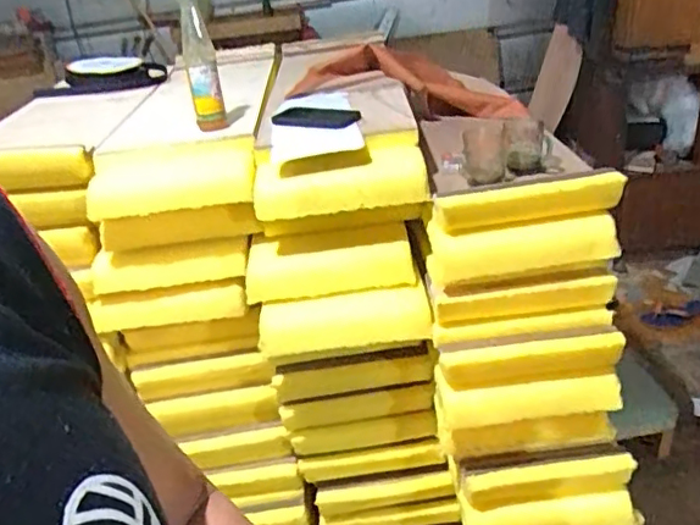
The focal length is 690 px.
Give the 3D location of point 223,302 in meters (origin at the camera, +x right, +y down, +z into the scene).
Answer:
(-0.244, 0.077, 1.328)

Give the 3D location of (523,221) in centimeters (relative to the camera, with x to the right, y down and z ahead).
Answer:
(28.5, -6.7, 112.4)

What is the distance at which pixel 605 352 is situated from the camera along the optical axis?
115.0 centimetres

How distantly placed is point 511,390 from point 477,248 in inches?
10.07

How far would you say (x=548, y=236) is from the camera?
3.723 ft

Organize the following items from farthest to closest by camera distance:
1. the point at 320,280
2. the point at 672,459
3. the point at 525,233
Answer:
the point at 672,459 → the point at 320,280 → the point at 525,233

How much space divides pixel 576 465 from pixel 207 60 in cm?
99.9

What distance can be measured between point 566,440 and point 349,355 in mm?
418

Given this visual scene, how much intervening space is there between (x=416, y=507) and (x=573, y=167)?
0.750 m

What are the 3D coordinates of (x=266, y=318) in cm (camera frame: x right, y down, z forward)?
(-15.6, 10.3, 127.9)

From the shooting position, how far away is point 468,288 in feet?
3.860

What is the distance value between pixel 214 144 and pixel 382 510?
32.31 inches

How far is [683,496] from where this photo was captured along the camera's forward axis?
163.9 cm

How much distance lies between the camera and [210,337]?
4.489ft

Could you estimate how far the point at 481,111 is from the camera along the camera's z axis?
1480 mm

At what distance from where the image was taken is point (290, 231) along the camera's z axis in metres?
1.256

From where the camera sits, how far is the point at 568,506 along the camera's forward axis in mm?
1235

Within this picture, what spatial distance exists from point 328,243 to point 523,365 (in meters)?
0.410

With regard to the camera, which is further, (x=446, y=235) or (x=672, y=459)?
(x=672, y=459)

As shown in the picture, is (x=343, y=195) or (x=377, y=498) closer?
(x=343, y=195)

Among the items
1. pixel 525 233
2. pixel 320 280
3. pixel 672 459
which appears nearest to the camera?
pixel 525 233

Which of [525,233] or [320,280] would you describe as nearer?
[525,233]

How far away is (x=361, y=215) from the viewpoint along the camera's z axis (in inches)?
47.65
